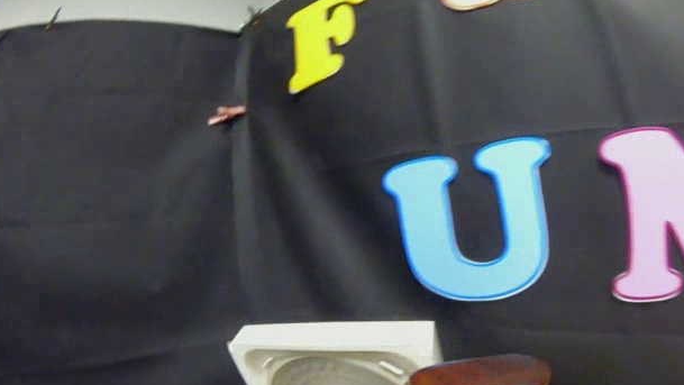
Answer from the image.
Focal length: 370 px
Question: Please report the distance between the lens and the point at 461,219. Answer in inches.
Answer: around 24.7 inches

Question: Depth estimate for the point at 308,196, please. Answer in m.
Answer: around 0.870 meters

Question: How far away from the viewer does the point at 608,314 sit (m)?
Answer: around 0.431 meters

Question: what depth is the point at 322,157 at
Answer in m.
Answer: around 0.854 meters

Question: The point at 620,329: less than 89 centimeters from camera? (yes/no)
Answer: yes

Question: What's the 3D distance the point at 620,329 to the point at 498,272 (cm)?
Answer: around 25.0 centimeters

